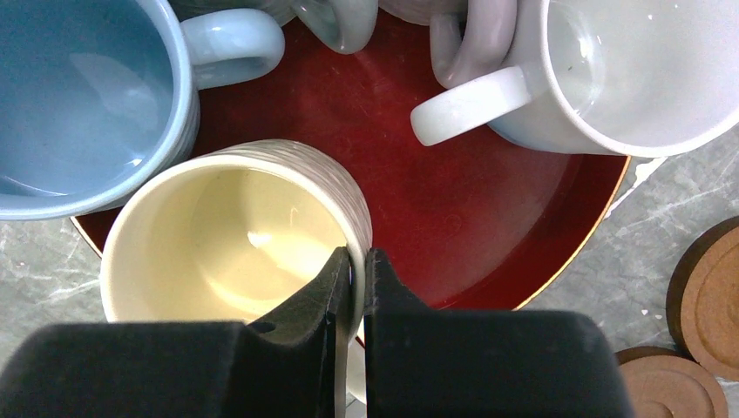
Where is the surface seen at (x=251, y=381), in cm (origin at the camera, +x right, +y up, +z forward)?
(-1.2, -1.6, 3.5)

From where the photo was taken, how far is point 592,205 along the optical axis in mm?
204

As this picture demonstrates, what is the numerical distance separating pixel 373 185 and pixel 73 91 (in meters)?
0.153

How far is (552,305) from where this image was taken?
0.775ft

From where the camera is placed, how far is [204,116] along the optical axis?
20.0 centimetres

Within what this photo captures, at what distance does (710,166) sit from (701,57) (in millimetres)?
122

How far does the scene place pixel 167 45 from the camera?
124 mm

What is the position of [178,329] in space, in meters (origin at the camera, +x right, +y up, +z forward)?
(-0.018, -0.011, 0.034)

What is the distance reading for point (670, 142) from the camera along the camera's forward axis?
0.424 feet

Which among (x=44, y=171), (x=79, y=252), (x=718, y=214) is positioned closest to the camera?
(x=44, y=171)

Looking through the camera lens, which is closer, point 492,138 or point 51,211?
point 51,211

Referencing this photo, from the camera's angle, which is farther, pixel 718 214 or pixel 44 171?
pixel 718 214

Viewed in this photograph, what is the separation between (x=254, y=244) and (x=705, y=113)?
0.645 feet

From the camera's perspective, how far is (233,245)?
0.609ft

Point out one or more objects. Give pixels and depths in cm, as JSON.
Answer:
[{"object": "blue cup", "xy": [78, 96], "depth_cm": 17.9}, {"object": "cream cup", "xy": [235, 235], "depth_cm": 18.6}, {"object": "white cup", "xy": [645, 70], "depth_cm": 16.4}, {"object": "round dark-red tray", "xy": [488, 226], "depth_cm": 22.1}]

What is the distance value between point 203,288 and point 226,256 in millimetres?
19

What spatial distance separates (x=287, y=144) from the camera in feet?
0.556

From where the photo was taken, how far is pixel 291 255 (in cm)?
19.6
